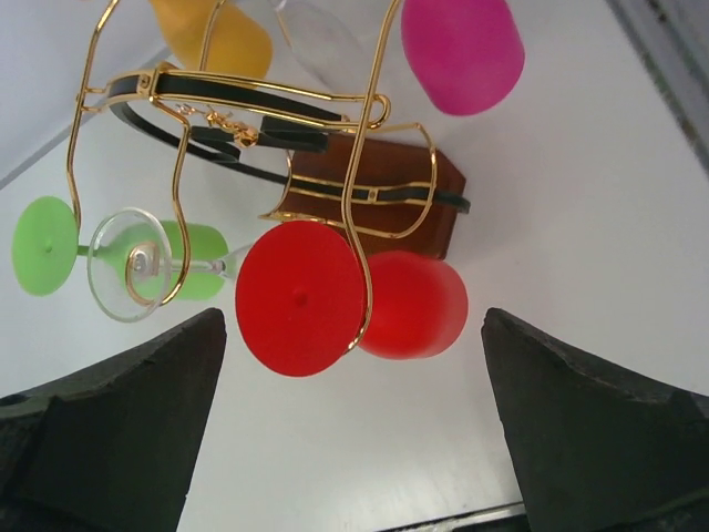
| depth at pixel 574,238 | 0.42 m |
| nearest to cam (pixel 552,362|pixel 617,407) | pixel 617,407 |
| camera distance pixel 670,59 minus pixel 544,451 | 0.29 m |
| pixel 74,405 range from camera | 0.07 m |
